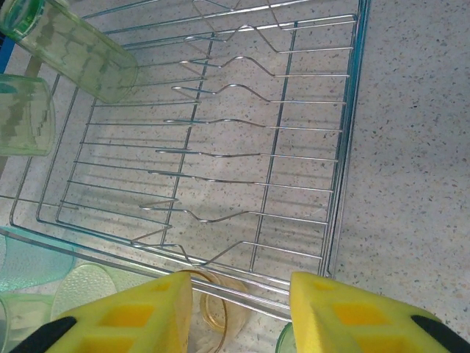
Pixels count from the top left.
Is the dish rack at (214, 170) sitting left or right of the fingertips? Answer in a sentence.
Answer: It's left for the dish rack.
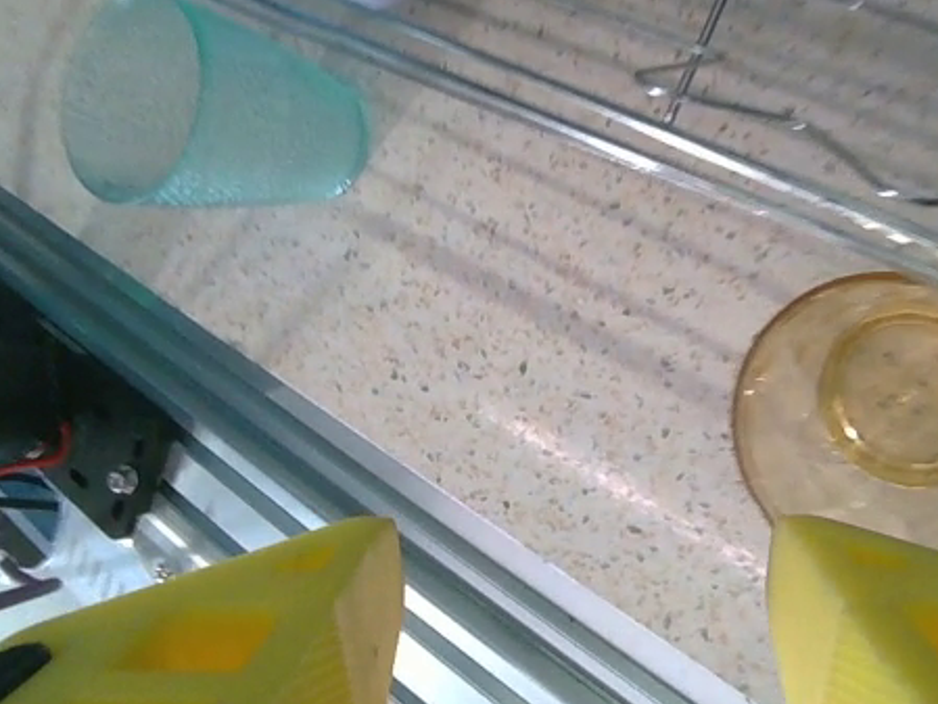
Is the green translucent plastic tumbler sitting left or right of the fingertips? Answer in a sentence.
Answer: It's left for the green translucent plastic tumbler.
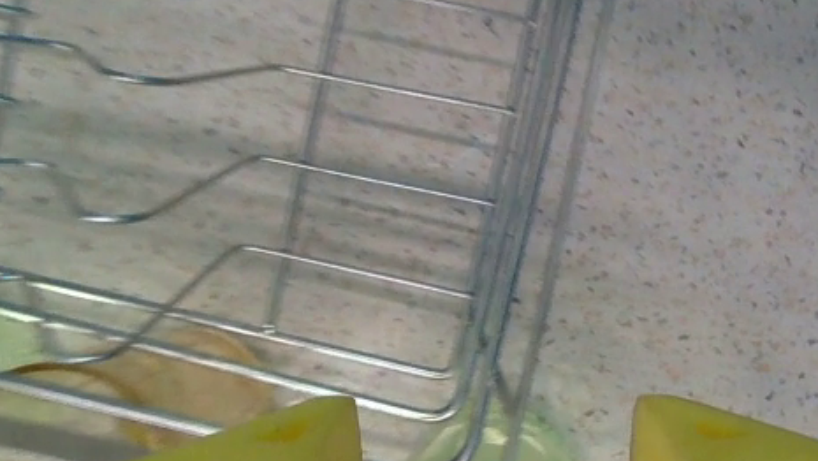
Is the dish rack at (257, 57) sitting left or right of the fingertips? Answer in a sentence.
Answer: It's left for the dish rack.
